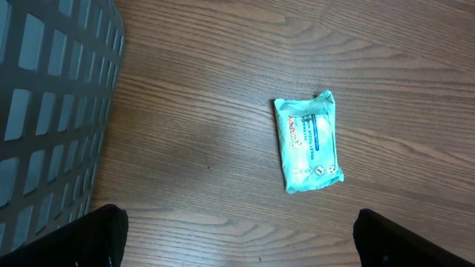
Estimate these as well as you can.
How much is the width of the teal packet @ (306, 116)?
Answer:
2.8 inches
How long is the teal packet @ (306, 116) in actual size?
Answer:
4.7 inches
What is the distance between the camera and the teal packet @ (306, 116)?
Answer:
12.2 inches
